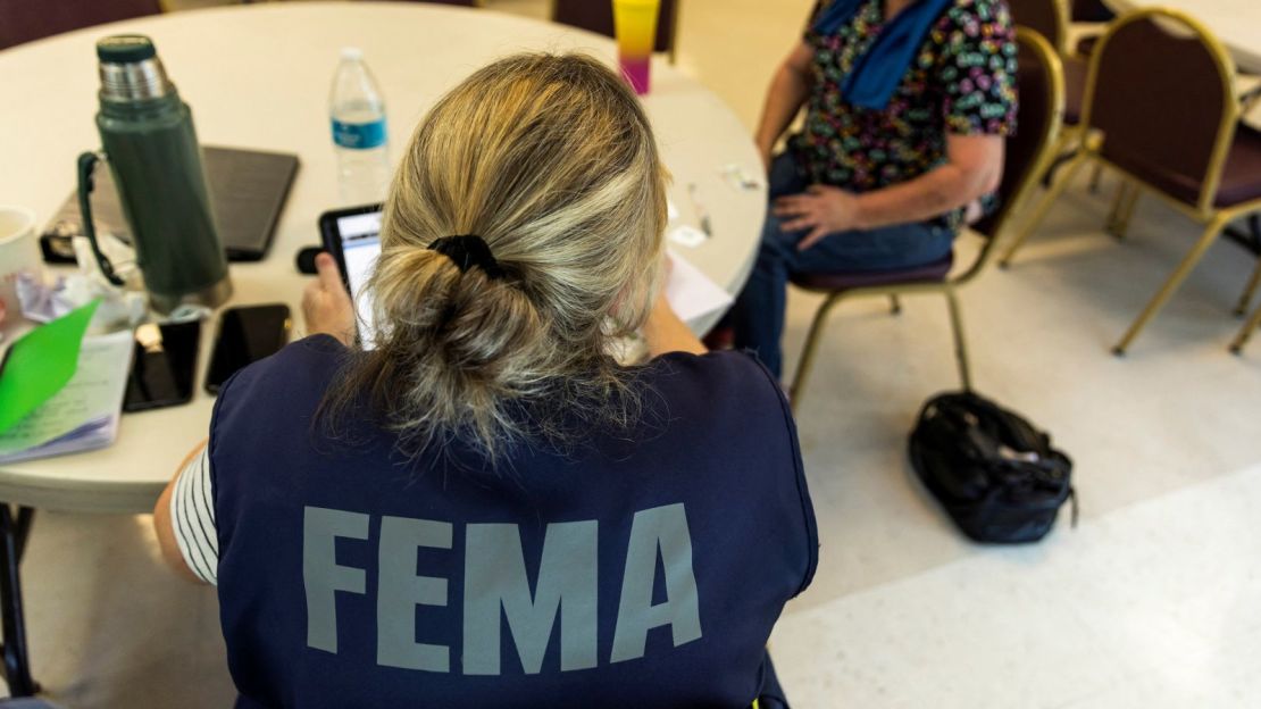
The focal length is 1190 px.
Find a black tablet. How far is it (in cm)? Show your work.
Position in the image: (355, 253)
Edge pixels: (348, 208), (367, 345)
Size in pixels = √((367 - 348)² + (345 - 208)²) = 138 px
Physical size ≈ 16.1 cm
Distance from the camera = focal length × physical size / size in pixels = 1190 × 16.1 / 138 = 138.8 cm
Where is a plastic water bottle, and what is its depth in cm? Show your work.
Position in the image: (359, 132)
Edge pixels: (351, 47), (366, 203)
Size in pixels = √((366 - 351)² + (203 - 47)²) = 157 px
Physical size ≈ 22.0 cm
Distance from the camera = focal length × physical size / size in pixels = 1190 × 22.0 / 157 = 166.8 cm
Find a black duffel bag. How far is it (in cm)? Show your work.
Position in the image: (990, 468)
Edge pixels: (919, 413), (1075, 525)
Size in pixels = √((1075 - 919)² + (525 - 413)²) = 192 px
Physical size ≈ 33.1 cm
Distance from the camera = focal length × physical size / size in pixels = 1190 × 33.1 / 192 = 205.2 cm
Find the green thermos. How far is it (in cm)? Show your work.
Position in the image: (153, 180)
Edge pixels: (116, 38), (186, 300)
Size in pixels = √((186 - 116)² + (300 - 38)²) = 271 px
Physical size ≈ 29.1 cm
Distance from the camera = focal length × physical size / size in pixels = 1190 × 29.1 / 271 = 127.8 cm
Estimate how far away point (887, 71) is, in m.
1.85
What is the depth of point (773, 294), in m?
2.01
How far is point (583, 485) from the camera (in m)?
0.97
